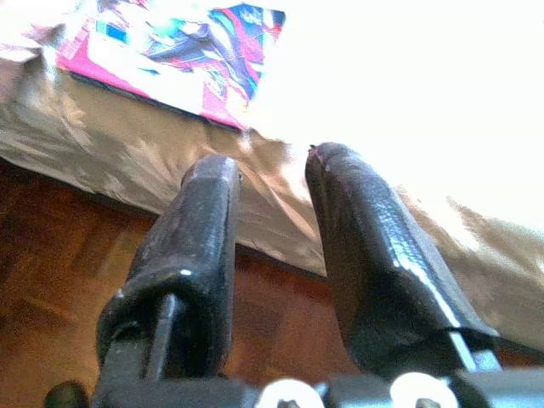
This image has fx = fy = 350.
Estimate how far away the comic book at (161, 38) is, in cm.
38.4
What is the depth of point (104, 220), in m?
0.853
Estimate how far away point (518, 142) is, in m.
0.352
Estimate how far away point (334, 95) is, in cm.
36.4
